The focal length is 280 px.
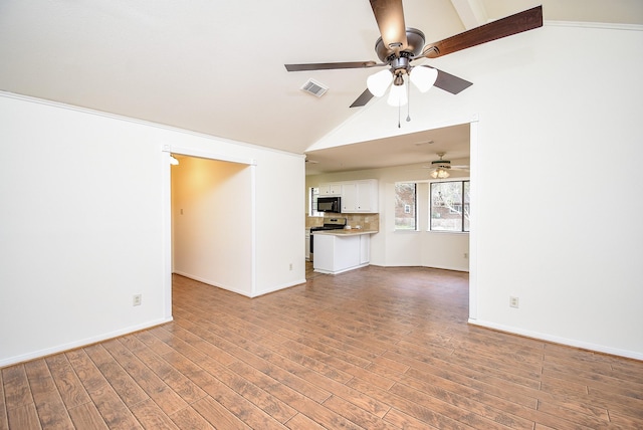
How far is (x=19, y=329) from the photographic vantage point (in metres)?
2.51

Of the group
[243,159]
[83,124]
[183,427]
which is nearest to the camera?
[183,427]

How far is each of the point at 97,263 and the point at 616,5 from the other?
5235 mm

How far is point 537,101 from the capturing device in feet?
9.56

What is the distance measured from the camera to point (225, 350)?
2736 mm

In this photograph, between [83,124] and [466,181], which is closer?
[83,124]

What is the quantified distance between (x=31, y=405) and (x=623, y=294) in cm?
485

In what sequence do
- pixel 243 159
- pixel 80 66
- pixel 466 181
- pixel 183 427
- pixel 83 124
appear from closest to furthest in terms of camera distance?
pixel 183 427
pixel 80 66
pixel 83 124
pixel 243 159
pixel 466 181

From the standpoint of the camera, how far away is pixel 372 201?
6.76 m

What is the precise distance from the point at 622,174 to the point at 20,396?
205 inches

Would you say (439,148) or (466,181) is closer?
(439,148)

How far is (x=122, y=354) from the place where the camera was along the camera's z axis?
2.68 meters

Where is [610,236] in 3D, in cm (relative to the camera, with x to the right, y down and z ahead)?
(268, 20, 264)

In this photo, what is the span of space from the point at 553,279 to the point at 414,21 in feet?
9.57

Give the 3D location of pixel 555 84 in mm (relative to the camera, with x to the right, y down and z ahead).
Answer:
(2322, -1293, 2822)

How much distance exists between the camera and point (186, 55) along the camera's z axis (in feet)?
8.33

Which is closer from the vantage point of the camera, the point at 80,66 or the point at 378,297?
the point at 80,66

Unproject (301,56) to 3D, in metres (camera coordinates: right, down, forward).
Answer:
(-0.20, -1.59, 2.86)

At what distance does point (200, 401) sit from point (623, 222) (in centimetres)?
386

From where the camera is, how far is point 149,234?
10.8 ft

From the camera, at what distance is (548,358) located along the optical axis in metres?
2.58

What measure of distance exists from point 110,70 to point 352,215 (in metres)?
5.78

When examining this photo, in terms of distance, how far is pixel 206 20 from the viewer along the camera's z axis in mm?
2264
